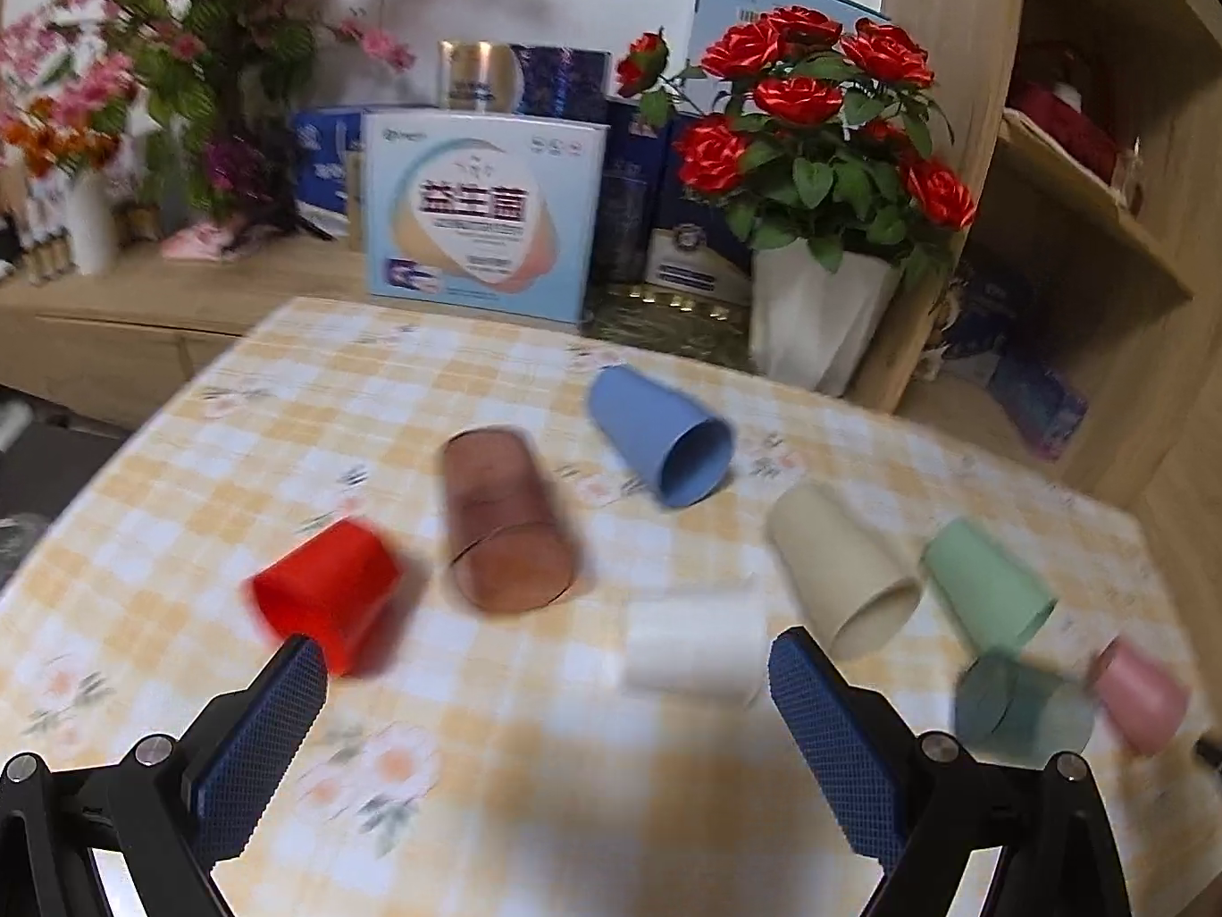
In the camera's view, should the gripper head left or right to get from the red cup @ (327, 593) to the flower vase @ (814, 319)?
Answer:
Right.
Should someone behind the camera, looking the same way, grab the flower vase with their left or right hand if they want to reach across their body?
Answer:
Left.
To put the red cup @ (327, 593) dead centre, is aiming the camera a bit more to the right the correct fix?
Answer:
No.
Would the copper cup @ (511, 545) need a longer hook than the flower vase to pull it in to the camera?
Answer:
No.
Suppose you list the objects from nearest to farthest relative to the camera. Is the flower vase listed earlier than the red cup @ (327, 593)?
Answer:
No.
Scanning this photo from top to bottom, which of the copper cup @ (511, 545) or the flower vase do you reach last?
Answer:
The copper cup.
